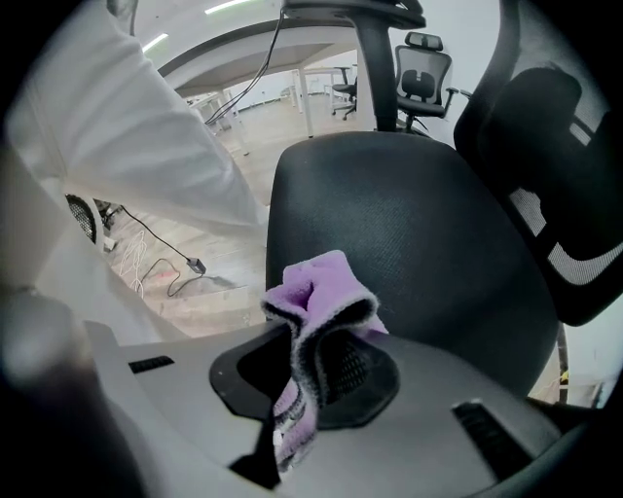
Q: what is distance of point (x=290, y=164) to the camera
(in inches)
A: Somewhere near 9.2 in.
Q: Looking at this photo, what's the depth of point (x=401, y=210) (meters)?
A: 0.166 m.
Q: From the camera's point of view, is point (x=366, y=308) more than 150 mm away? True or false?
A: false
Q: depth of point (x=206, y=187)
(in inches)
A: Somewhere near 9.8 in.
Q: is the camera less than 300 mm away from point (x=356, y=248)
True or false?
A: true
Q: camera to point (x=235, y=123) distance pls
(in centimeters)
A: Roughly 104.6 cm.
